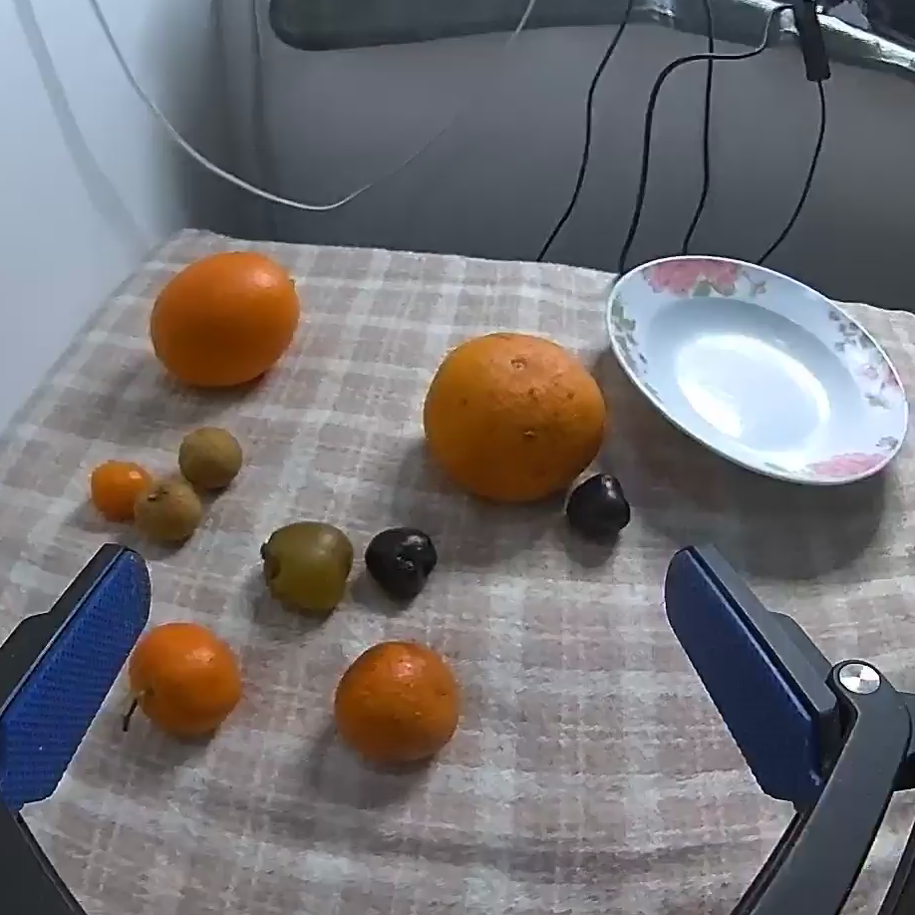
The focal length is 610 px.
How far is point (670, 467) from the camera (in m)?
0.265
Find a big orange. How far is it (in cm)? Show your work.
Position in the image: (223, 318)
Edge pixels: (152, 338), (298, 302)
Apparent size = sqrt((298 - 152)**2 + (338 - 302)**2) = 150 px
Real size ~ 7.4 cm
Depth = focal length * real size / apparent size = 610 * 7.4 / 150 = 30.1 cm
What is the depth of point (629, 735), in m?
0.170
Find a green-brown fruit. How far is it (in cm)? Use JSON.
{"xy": [307, 556], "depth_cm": 20.3}
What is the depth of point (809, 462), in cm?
23.9
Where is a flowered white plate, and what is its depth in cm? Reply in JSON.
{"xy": [745, 359], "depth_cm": 31.3}
